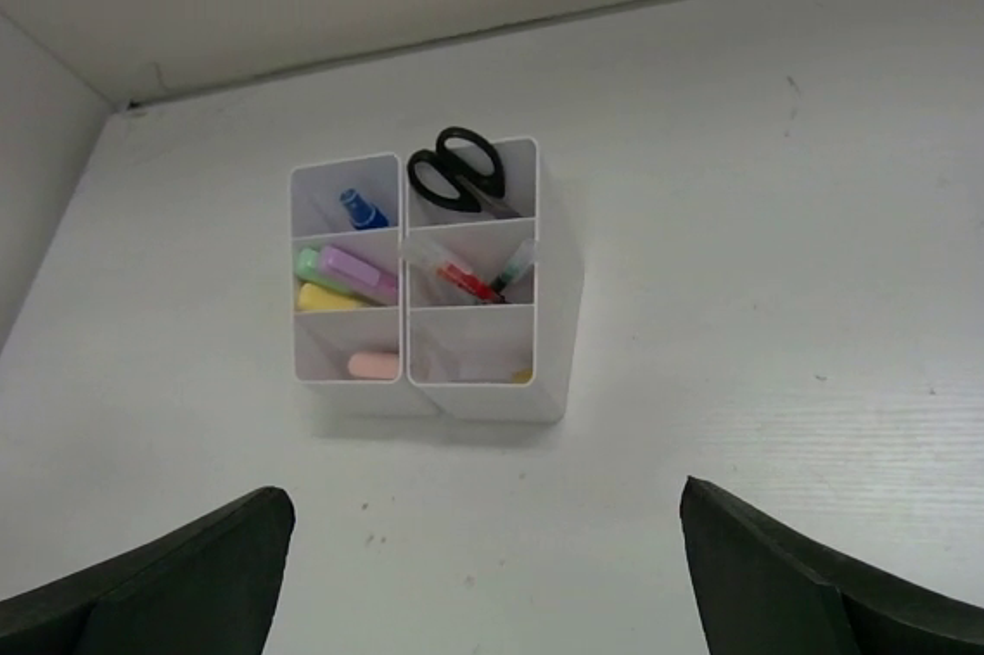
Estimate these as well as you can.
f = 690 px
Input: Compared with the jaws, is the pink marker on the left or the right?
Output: left
